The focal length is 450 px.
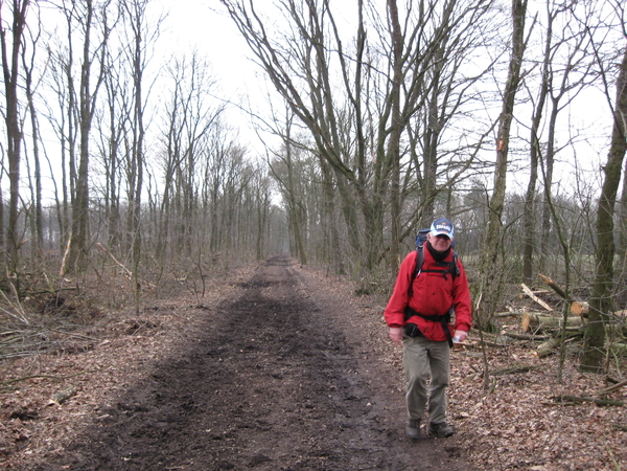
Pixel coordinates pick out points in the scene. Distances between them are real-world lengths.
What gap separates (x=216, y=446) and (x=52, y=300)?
299 inches

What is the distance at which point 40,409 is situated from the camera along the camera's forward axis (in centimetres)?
464

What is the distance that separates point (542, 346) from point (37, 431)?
6093mm

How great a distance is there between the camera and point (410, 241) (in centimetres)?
1378

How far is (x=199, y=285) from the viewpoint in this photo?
18.2 m

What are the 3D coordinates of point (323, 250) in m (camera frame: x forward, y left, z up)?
(31.39, -0.69, -1.06)

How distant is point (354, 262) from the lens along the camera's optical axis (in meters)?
15.9

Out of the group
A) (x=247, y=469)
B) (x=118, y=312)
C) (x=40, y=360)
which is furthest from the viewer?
(x=118, y=312)

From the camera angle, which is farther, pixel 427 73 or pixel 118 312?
pixel 427 73

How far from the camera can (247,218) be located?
2135 inches

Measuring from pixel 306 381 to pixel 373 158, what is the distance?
1052 centimetres

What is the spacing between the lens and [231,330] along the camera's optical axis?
388 inches

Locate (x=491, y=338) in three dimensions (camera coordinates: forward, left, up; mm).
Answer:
(7355, -2913, -1683)

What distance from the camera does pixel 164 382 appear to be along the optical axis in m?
5.99

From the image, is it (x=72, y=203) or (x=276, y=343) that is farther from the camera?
(x=72, y=203)

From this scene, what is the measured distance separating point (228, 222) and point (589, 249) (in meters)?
37.4

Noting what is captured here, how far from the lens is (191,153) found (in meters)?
30.3

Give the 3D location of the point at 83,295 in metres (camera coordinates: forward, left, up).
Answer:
(9.84, 5.04, -1.31)

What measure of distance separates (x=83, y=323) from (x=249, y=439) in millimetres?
6509

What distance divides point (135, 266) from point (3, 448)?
6500 mm

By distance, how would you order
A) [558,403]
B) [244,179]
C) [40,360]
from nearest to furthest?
[558,403], [40,360], [244,179]

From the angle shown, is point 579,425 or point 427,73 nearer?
point 579,425

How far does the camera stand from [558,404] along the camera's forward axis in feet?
14.4
